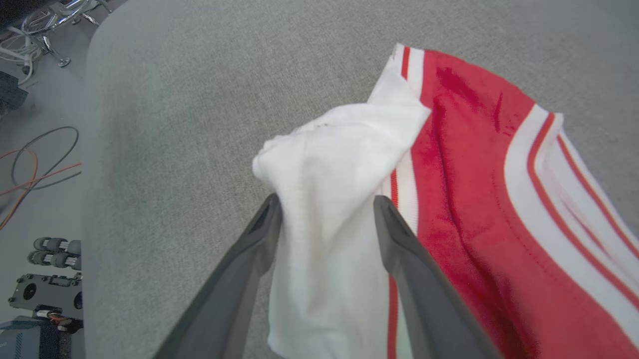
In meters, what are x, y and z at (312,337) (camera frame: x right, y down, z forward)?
(-0.002, 0.069, 0.105)

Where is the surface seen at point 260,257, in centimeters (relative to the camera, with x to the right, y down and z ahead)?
(-1.9, 2.5, 7.9)

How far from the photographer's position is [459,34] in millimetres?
172

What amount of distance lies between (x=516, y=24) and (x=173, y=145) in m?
0.27

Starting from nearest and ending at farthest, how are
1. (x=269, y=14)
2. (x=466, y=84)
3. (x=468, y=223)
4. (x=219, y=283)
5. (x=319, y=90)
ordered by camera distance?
(x=219, y=283)
(x=468, y=223)
(x=466, y=84)
(x=319, y=90)
(x=269, y=14)

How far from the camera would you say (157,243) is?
150 millimetres

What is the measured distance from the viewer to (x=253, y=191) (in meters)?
0.15

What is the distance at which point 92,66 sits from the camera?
0.869 feet

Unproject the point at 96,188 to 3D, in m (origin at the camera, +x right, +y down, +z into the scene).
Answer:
(-0.174, 0.008, 0.186)

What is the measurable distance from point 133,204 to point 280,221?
0.14 m

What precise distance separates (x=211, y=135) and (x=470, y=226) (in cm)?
16.4

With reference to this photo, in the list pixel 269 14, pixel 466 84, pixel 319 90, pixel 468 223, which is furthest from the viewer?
pixel 269 14

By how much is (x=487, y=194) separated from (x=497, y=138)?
0.104 ft

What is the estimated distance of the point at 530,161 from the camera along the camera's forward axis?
0.11m

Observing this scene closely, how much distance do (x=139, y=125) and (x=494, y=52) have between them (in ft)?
0.89

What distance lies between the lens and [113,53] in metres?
0.26

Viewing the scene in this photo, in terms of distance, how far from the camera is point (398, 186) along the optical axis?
0.389 feet

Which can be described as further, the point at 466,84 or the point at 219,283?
the point at 466,84

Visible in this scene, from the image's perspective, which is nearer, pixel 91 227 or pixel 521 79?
pixel 521 79

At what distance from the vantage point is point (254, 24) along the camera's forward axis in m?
0.22

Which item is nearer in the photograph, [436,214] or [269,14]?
[436,214]

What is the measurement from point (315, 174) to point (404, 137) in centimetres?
4.3

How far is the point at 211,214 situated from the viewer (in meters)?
0.15
